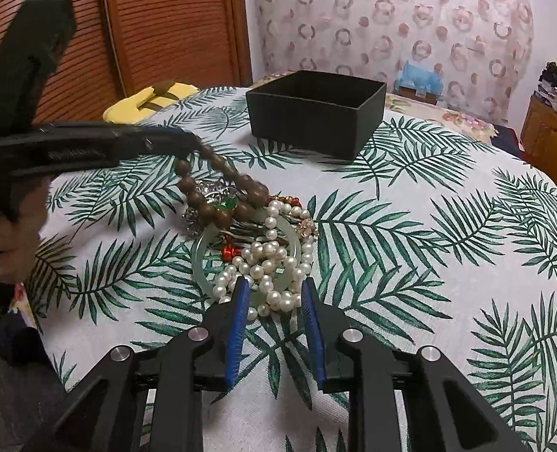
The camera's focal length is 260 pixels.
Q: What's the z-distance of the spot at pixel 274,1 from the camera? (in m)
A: 1.593 metres
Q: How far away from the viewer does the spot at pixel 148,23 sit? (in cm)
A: 68.8 centimetres
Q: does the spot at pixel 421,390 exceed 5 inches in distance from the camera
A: no
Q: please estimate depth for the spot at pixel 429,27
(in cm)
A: 124.5 centimetres
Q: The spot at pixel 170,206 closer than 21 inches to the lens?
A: yes
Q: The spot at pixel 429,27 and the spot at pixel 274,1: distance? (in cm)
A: 129.9 centimetres
